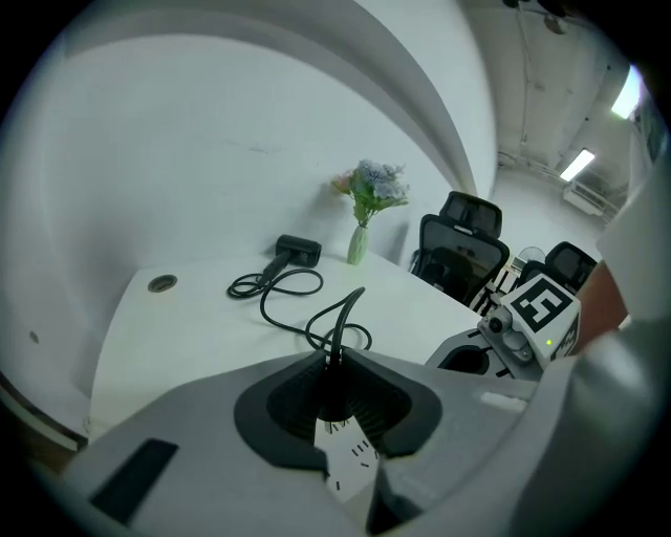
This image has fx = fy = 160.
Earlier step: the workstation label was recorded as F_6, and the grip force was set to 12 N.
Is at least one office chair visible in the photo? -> Yes, it is.
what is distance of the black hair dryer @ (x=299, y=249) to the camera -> roughly 0.417 m
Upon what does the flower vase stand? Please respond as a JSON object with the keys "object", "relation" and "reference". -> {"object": "flower vase", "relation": "on", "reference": "white table"}
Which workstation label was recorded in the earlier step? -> F_6
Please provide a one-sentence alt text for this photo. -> A gripper holds a dark cable in front of a white table with a vase of flowers and a black corded device.
